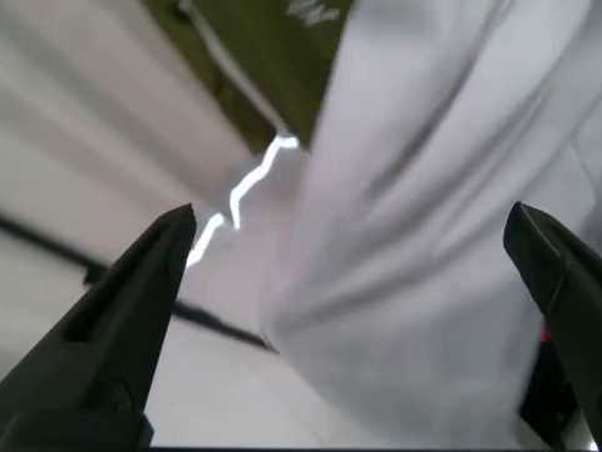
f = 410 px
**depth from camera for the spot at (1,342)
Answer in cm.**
I'd say 127.3 centimeters.

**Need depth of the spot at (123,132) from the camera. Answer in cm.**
About 123.9 centimeters.

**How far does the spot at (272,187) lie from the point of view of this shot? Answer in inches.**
Approximately 61.7 inches.

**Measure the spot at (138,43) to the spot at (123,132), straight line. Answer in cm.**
About 25.9 centimeters, straight-line.

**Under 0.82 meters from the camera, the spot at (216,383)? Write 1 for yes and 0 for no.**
0

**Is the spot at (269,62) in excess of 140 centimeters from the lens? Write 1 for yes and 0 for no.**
0

